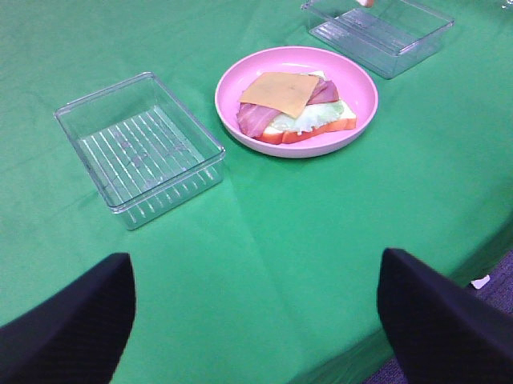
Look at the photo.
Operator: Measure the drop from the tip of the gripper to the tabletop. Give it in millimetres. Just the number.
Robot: 243
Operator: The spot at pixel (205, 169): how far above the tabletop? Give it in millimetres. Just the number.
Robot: 38
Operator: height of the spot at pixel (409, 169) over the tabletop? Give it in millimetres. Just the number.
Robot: 0
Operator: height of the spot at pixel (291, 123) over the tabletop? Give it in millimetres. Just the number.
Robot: 26
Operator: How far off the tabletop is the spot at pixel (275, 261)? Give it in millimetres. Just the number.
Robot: 0
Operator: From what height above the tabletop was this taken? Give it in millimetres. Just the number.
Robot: 356
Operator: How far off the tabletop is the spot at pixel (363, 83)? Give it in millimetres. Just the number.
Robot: 27
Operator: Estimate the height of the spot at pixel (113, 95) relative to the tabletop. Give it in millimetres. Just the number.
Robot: 41
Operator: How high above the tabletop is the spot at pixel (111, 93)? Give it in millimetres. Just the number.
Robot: 45
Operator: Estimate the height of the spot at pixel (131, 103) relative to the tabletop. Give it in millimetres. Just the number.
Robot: 20
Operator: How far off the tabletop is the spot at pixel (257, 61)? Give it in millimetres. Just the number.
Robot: 27
